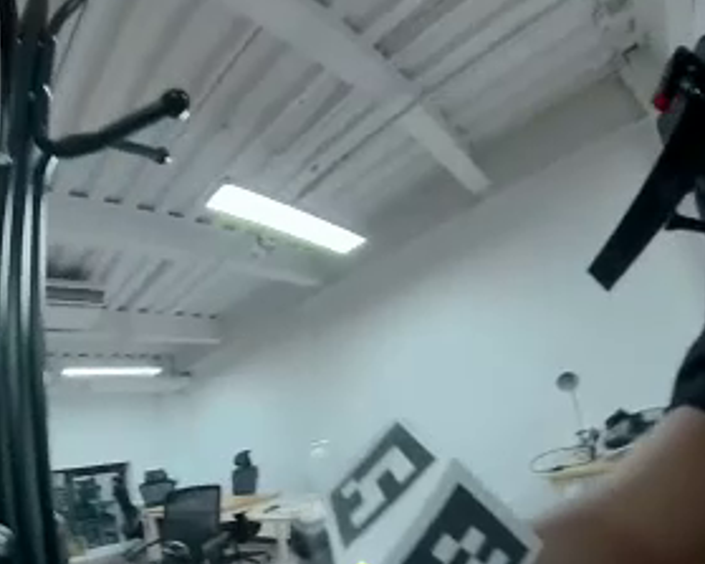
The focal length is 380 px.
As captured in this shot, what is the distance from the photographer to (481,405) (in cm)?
294.5

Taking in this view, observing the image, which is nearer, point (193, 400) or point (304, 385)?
point (304, 385)

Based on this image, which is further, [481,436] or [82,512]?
[82,512]

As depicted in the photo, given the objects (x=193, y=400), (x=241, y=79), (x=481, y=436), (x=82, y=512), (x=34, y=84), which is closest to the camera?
(x=34, y=84)

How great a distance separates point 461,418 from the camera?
9.868ft

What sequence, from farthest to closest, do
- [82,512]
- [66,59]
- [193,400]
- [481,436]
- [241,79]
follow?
1. [193,400]
2. [82,512]
3. [481,436]
4. [241,79]
5. [66,59]

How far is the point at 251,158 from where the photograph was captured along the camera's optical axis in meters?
2.566

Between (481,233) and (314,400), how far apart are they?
85.09 inches

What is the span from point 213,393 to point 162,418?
2.630 ft

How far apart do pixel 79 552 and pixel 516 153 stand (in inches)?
244.56

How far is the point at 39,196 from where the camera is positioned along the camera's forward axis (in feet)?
0.688

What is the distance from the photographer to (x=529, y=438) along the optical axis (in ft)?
8.910

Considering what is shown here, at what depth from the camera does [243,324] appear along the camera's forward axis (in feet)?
14.944

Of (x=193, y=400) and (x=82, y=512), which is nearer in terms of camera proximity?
(x=82, y=512)

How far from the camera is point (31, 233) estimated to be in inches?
7.66

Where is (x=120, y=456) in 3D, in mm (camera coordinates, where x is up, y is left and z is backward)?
(-2165, 2867, -3833)

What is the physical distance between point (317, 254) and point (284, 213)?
1.767 meters

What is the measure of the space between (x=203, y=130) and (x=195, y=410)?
396.9cm

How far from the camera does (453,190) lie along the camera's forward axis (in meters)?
3.318

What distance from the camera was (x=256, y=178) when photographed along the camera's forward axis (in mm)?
2756

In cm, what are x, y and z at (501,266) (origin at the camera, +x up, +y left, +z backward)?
(13.7, -111.1, -304.1)

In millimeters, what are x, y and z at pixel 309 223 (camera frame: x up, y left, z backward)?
(353, 246, -2379)

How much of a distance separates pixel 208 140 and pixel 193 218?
816mm
